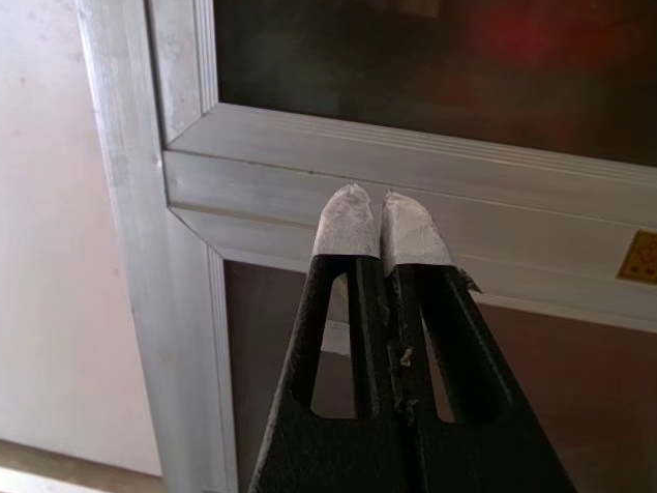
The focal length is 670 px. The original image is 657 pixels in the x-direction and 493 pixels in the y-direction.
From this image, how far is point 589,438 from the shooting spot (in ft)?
1.492

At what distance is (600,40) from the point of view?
0.302m

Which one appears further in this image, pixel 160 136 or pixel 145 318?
pixel 145 318

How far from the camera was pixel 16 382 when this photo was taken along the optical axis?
3.156ft

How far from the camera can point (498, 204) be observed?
0.354 m

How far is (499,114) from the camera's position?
329 millimetres

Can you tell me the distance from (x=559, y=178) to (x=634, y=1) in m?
0.089

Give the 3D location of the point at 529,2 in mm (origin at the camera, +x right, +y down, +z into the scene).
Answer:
(89, -108, 298)

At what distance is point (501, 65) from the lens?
1.035ft

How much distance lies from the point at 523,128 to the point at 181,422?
364mm

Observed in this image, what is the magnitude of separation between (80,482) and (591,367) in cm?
89.7

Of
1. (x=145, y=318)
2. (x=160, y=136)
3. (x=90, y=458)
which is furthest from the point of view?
(x=90, y=458)

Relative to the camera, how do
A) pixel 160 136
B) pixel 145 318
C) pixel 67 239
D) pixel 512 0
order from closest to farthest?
pixel 512 0, pixel 160 136, pixel 145 318, pixel 67 239

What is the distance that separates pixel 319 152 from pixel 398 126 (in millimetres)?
45

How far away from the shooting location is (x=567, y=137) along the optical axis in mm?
329

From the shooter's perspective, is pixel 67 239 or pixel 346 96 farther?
pixel 67 239

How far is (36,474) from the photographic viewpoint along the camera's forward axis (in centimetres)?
106.3

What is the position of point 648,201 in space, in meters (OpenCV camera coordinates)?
(0.159, -0.023, 0.337)

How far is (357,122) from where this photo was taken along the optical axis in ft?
1.129

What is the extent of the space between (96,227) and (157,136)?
39.7 cm

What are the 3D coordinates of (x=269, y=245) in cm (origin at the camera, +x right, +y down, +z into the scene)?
(-3.5, -0.1, 40.2)

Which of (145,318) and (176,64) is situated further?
(145,318)

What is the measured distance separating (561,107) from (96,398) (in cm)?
80.8
